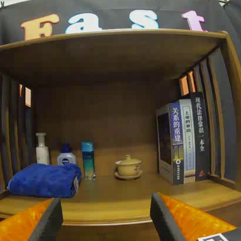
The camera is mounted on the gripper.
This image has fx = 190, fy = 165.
Prompt: is the camera less than 30 inches away from the point at (182, 174)
Response: yes

Prompt: Ranking the point at (162, 116) and the wooden countertop near (122, 198) by distance from the camera, which comes out farther?
Response: the point at (162, 116)

Prompt: How far would I have to move to get from the blue cap near (65, 148) to the wooden countertop near (122, 198) in a straight line?
Response: approx. 12.5 inches

Prompt: If I'm looking through this camera, how far away is the blue cap near (65, 148)?
Response: approx. 26.1 inches

